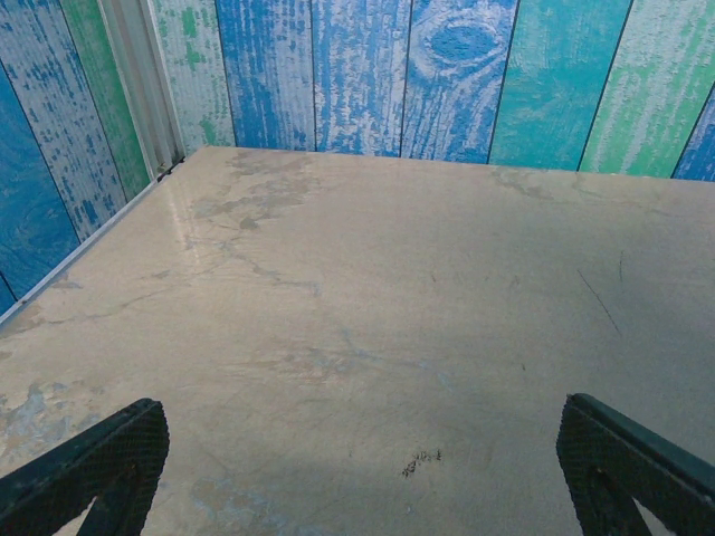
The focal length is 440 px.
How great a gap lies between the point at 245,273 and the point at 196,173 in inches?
6.96

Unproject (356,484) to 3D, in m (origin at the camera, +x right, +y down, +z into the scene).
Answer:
(-0.001, 0.096, 0.193)

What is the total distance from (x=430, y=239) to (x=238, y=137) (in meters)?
0.28

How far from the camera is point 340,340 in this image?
0.856ft

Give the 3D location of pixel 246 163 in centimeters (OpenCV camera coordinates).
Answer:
(-11.7, -10.8, 45.0)

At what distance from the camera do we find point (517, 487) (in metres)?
0.19

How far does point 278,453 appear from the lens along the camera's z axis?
204 mm

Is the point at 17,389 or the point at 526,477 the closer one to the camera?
the point at 526,477

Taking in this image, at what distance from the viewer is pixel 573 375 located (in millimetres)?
241

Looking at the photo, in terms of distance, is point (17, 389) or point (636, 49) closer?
point (17, 389)

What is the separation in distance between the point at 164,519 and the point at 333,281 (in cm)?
16.8

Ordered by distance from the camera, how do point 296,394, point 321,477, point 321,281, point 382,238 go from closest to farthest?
point 321,477 < point 296,394 < point 321,281 < point 382,238

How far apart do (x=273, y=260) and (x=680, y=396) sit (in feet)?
0.86

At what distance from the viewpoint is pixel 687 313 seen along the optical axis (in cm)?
28.1

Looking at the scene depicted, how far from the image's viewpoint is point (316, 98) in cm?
46.0

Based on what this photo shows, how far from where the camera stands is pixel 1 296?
0.33 metres

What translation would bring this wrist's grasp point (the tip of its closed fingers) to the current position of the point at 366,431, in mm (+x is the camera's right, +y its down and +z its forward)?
(3, 47, 118)

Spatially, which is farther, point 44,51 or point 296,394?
point 44,51

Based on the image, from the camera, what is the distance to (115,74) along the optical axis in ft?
1.43

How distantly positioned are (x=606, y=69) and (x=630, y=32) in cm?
3.3

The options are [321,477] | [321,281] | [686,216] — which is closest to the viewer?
[321,477]

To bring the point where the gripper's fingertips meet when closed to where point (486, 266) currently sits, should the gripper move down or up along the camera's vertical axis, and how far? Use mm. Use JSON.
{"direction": "up", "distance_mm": 35}

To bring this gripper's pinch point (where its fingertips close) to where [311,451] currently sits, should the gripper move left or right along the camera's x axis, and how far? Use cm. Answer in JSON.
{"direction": "left", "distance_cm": 2.3}

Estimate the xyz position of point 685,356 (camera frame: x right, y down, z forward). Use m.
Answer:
(0.191, 0.052, 0.252)

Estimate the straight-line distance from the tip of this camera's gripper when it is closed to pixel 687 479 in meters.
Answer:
0.06

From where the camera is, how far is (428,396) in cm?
22.9

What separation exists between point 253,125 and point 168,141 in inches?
3.91
